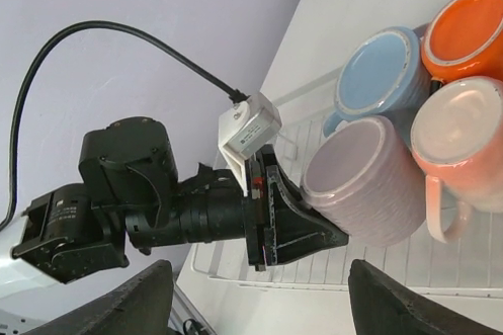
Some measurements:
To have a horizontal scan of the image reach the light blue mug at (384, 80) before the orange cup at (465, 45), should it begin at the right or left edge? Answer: Left
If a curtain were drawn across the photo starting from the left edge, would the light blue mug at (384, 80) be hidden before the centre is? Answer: No
